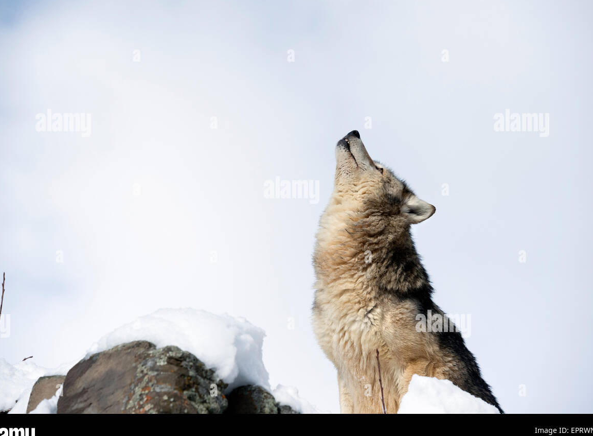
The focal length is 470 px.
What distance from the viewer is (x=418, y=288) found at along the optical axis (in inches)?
265

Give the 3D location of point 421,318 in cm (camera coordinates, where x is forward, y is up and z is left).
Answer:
(624, -134, -167)

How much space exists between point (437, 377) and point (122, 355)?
399 centimetres

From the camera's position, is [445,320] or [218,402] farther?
[445,320]

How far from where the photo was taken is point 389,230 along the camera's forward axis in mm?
6950

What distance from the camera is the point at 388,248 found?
22.3ft

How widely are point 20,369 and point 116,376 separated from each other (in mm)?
3592

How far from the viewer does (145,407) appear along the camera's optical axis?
3482 millimetres

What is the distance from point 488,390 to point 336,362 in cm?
218

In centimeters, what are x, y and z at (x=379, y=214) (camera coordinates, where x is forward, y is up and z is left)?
(704, 5, -126)

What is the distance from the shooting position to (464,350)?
6.59 metres

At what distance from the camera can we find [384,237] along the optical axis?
22.5 ft

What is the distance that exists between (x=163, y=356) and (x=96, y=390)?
2.20 feet

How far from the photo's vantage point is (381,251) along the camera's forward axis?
672cm

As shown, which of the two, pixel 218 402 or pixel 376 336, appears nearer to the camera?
pixel 218 402

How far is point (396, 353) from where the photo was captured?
602 cm

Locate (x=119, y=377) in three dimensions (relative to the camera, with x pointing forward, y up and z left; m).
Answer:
(3.84, -1.31, 1.46)

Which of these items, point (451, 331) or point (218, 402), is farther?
point (451, 331)

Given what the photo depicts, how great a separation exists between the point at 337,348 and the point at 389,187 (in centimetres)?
263

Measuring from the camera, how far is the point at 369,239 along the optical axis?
267 inches

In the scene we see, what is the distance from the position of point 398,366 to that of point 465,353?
45.4 inches
